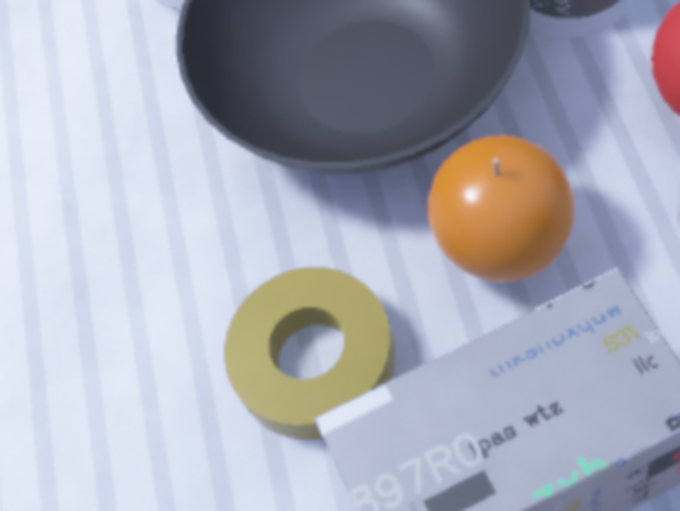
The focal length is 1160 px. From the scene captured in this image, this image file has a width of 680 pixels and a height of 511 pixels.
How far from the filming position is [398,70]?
0.56 m

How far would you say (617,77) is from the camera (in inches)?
21.47

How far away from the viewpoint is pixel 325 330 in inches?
20.16

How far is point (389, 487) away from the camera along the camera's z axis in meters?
0.40

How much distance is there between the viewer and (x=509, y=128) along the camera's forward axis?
0.54 m

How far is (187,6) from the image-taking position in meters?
0.55

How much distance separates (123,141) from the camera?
0.58m
